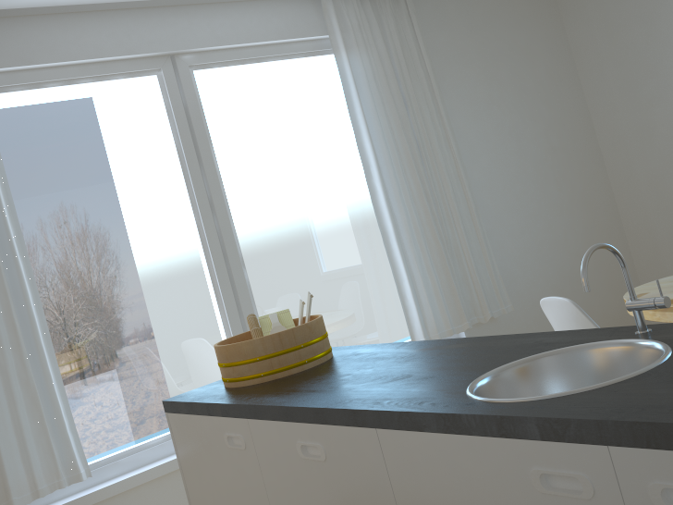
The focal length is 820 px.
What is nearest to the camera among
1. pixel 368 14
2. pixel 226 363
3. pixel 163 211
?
pixel 226 363

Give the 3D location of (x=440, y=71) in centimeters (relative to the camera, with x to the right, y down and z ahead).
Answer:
(65, -114, 511)

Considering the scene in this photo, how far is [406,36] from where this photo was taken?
4942 millimetres

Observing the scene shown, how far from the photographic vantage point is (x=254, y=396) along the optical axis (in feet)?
7.73

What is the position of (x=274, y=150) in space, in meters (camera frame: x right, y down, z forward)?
(-0.34, -0.56, 4.47)

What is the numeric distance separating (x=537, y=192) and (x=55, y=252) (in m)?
3.15

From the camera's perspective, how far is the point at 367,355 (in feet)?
8.35

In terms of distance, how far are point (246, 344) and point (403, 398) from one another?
34.4 inches

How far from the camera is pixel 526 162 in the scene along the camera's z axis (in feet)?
17.8

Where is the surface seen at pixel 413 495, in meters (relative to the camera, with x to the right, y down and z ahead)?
(0.16, 0.50, 1.73)

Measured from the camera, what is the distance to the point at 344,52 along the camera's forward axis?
182 inches

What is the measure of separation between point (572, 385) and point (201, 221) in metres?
2.64

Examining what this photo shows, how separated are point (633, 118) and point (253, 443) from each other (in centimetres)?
426

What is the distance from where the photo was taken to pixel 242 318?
166 inches

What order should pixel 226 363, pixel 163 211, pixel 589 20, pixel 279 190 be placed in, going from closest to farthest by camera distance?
pixel 226 363
pixel 163 211
pixel 279 190
pixel 589 20

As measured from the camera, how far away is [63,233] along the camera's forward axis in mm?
3769

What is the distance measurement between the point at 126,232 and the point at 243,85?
107 centimetres

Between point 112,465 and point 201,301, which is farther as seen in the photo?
point 201,301

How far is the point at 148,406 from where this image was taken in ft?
12.8

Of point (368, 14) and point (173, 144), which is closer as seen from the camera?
point (173, 144)

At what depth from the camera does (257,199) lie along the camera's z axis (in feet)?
14.3

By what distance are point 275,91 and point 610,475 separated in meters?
3.54
